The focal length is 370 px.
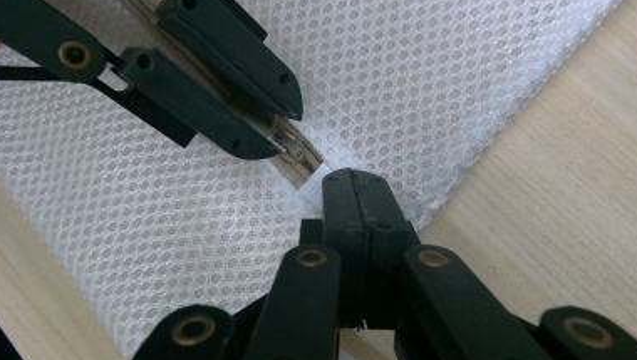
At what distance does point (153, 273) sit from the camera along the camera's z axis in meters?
0.117

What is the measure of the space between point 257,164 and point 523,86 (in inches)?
3.38

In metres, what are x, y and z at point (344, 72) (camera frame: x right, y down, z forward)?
(0.008, -0.034, 0.117)

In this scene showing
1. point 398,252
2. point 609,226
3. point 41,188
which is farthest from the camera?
point 41,188

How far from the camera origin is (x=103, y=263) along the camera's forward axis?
121 millimetres

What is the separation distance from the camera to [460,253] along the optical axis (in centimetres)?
10.8

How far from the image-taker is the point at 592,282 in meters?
0.103

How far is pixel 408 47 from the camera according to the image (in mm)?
115

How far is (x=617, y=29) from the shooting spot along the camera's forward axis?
0.358 feet

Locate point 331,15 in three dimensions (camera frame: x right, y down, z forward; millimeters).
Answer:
(4, -54, 119)

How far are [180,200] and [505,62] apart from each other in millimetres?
111

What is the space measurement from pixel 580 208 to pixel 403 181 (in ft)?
0.170

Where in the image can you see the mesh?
(401, 71)

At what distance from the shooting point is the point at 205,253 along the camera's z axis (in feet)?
0.380

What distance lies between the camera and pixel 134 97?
0.083m

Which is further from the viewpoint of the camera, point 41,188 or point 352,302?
point 41,188

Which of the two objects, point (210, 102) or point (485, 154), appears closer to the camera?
point (210, 102)

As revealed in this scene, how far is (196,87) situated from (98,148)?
0.065m
